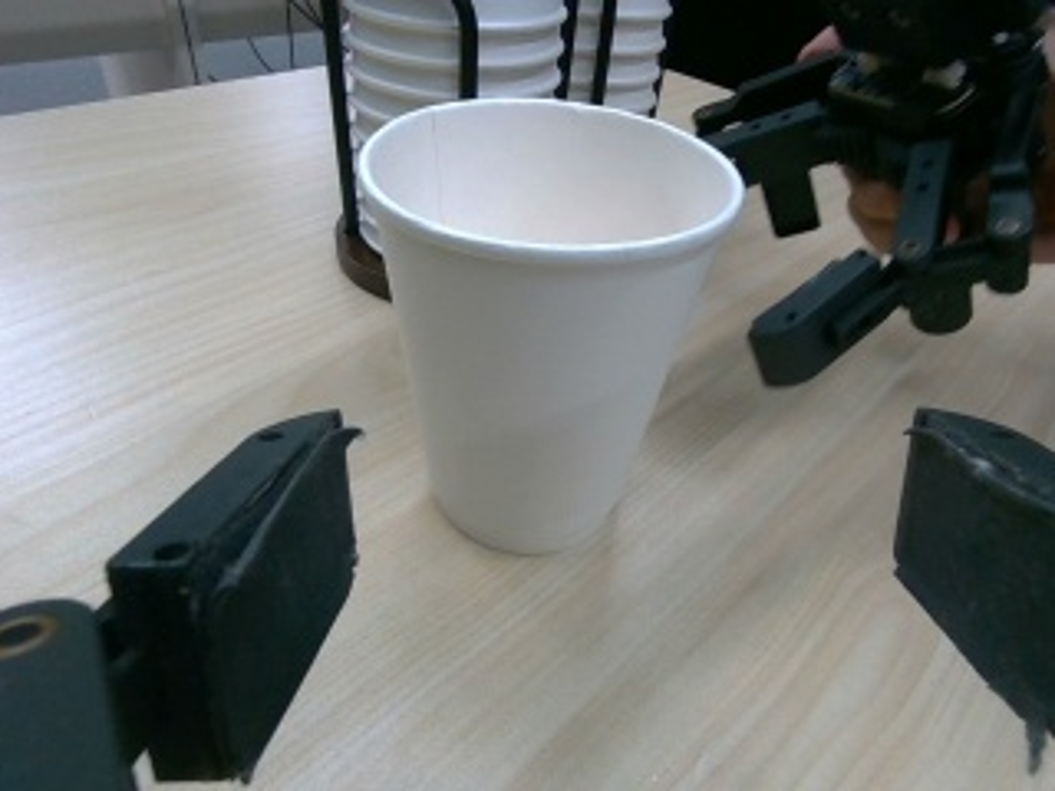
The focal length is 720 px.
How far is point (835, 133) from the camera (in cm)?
22.5
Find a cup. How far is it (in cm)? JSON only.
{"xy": [548, 311], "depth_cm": 14.5}
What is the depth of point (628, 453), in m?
0.197
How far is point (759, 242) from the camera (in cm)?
37.8
